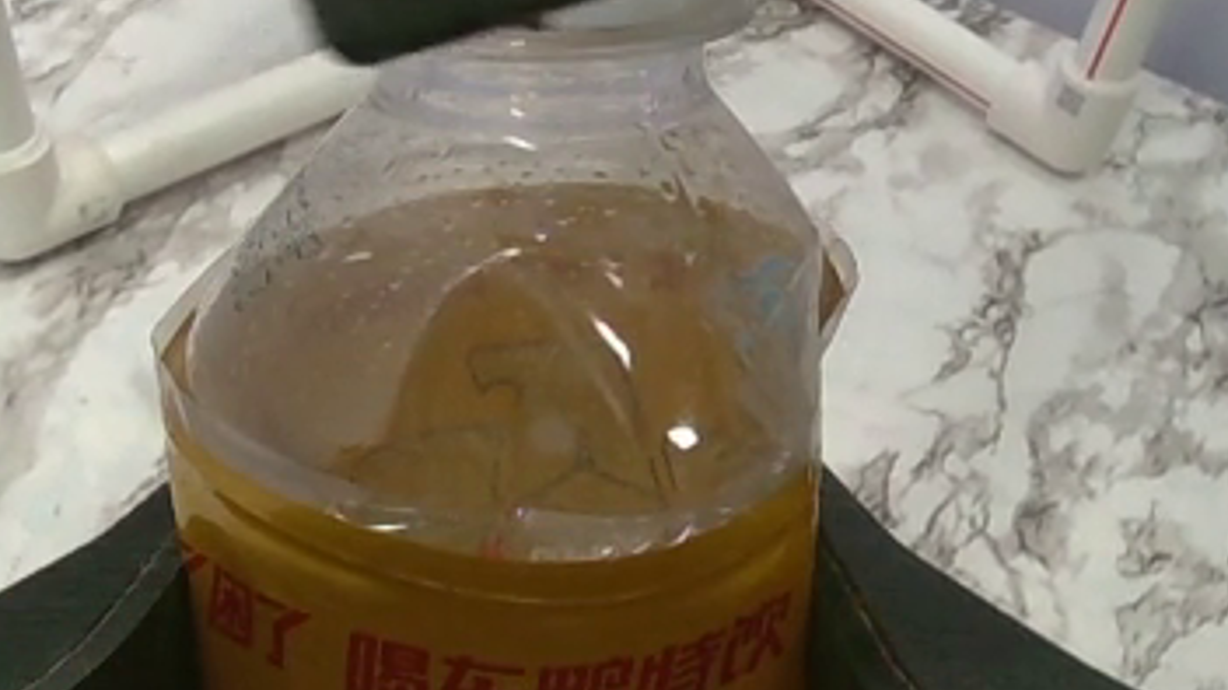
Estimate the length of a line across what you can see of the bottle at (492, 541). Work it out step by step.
Real size ≈ 4.6 cm
Edge pixels: (183, 541), (813, 541)
Apparent size = 813 - 183 = 630 px
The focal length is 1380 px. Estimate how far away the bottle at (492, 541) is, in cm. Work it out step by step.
Depth = focal length * real size / apparent size = 1380 * 4.6 / 630 = 10.1 cm
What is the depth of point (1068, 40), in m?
0.665
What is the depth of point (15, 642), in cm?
9.0
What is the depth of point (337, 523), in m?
0.090
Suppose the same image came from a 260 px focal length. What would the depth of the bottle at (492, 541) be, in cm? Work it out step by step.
Depth = focal length * real size / apparent size = 260 * 4.6 / 630 = 1.9 cm
